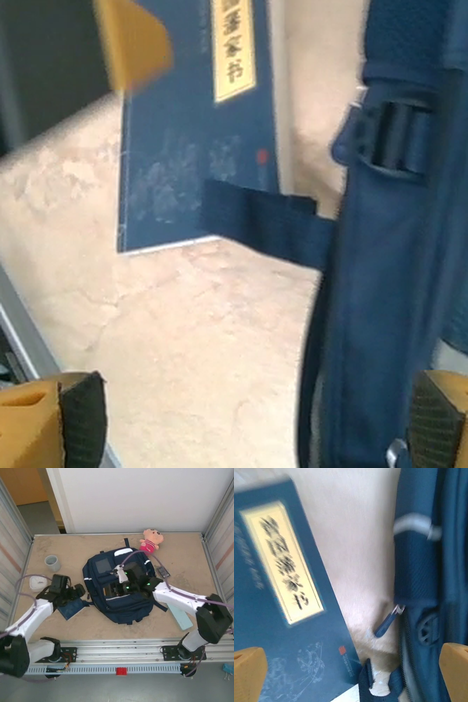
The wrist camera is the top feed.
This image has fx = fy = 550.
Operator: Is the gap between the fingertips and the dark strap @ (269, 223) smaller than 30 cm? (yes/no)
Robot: yes
